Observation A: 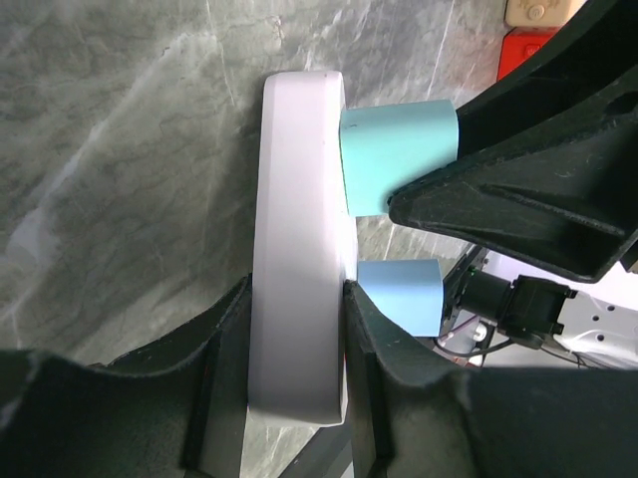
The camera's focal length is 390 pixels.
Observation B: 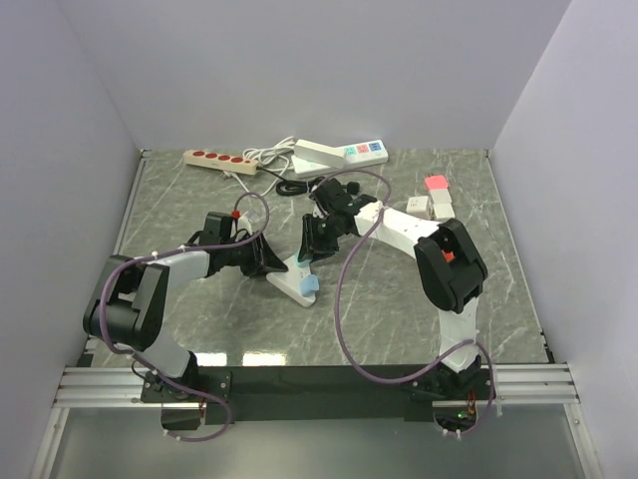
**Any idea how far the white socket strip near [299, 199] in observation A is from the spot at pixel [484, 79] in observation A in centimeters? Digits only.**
34.4

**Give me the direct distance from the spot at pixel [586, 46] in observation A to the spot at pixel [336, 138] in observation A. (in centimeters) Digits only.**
9.1

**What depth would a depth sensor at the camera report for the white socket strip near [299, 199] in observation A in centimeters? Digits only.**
13.7

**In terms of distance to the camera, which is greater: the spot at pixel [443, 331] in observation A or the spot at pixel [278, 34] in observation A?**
spot at pixel [443, 331] in observation A

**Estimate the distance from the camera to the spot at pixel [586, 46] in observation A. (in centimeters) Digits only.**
13.3

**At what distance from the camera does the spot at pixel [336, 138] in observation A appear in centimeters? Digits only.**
14.5

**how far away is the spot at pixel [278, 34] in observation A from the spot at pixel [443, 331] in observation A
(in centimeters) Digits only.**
51.7

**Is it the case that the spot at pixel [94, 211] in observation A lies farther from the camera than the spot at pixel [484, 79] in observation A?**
No.

